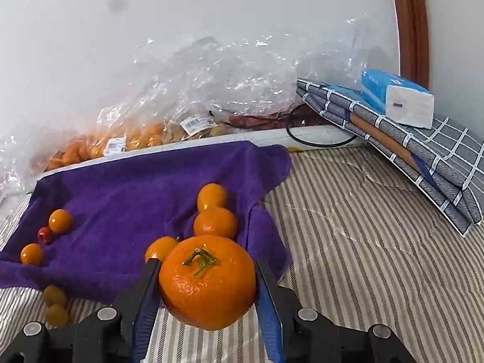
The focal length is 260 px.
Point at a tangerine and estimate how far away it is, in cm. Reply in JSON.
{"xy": [207, 281], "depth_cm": 9.7}
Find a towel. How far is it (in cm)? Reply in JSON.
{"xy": [136, 192], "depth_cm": 34.8}
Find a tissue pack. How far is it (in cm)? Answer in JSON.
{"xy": [397, 97], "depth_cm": 26.2}
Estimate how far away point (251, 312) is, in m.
0.189
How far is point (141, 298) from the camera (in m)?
0.086
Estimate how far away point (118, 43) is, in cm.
42.1
